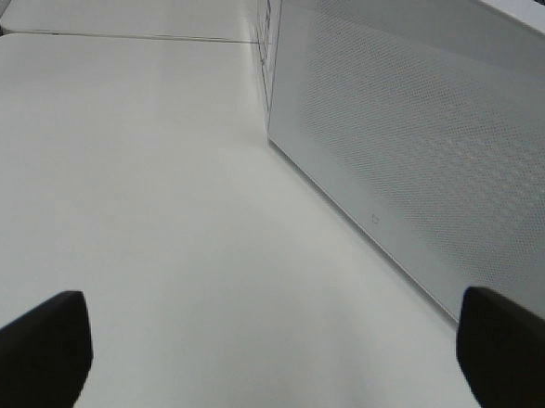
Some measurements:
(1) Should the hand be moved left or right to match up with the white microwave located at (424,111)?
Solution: right
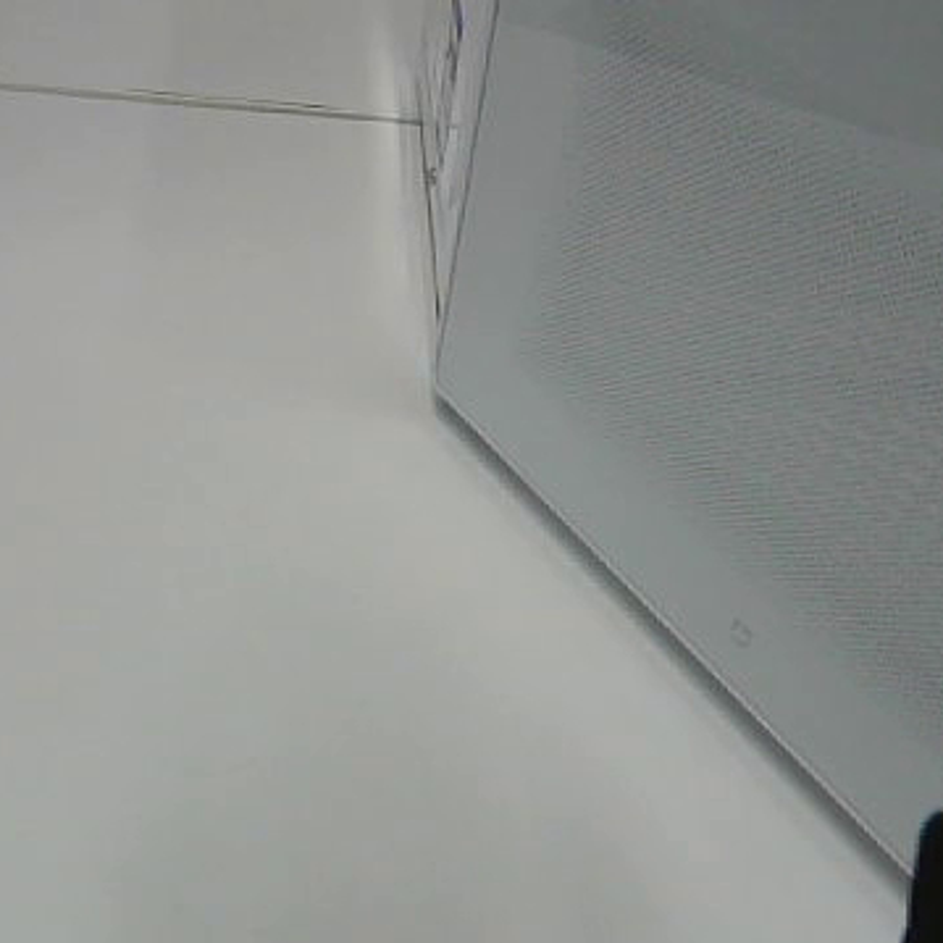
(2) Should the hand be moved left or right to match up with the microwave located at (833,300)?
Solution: right
